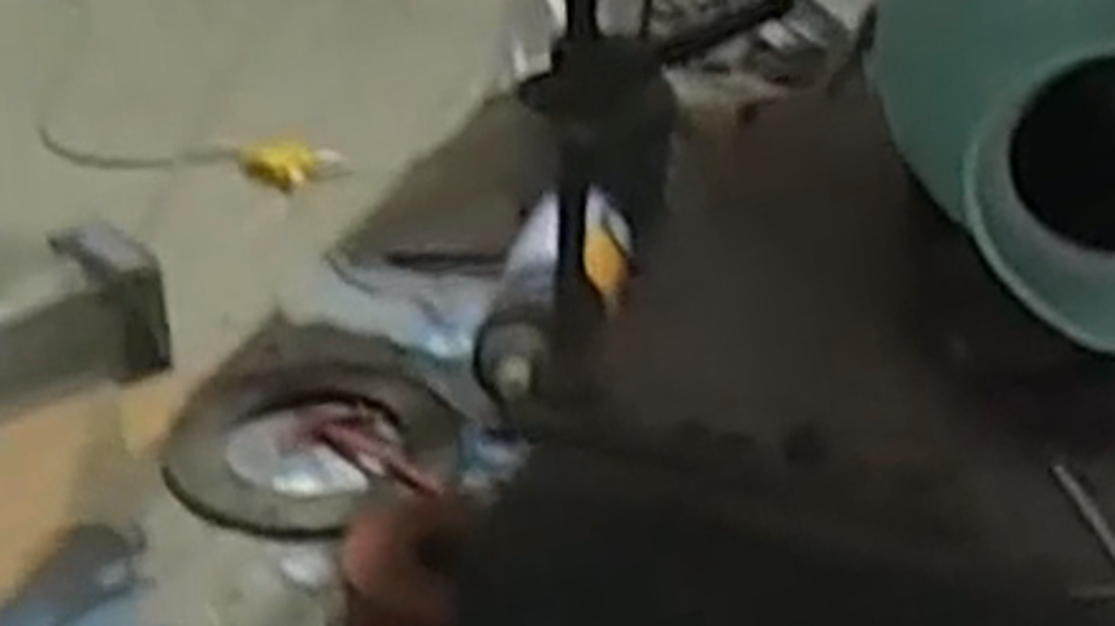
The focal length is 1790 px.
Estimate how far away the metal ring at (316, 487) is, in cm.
95.7
